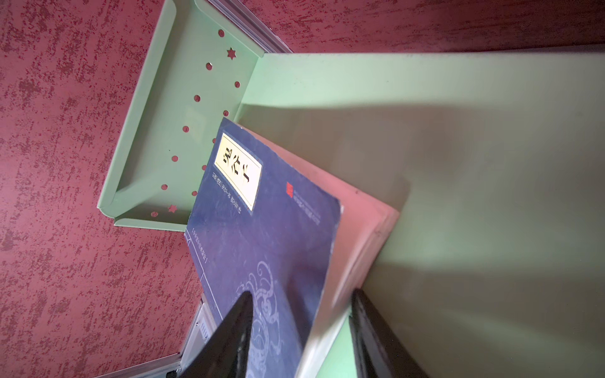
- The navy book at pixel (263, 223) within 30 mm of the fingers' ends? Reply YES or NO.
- NO.
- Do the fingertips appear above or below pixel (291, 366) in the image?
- Above.
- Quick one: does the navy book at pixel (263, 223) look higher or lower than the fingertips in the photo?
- Higher.
